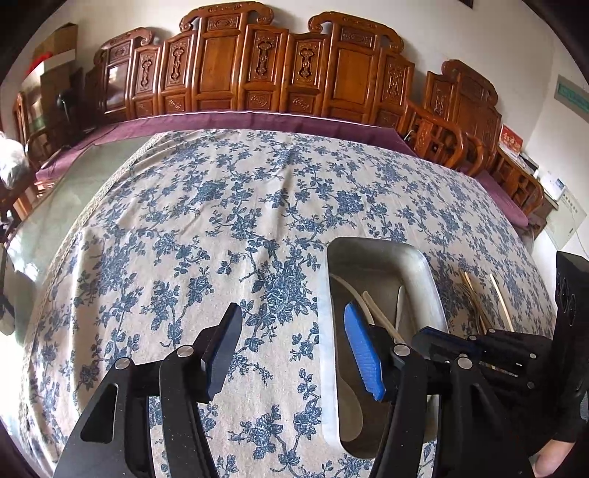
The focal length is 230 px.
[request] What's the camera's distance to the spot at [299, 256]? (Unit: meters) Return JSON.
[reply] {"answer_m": 0.279}
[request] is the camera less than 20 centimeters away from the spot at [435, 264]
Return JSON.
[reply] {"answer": false}
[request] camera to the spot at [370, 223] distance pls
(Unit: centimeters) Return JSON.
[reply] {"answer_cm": 33.6}
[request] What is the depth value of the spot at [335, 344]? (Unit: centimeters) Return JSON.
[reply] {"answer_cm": 15.6}
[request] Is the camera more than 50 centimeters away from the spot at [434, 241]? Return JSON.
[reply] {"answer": false}
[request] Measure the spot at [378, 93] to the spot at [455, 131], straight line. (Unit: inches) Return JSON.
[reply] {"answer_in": 21.1}
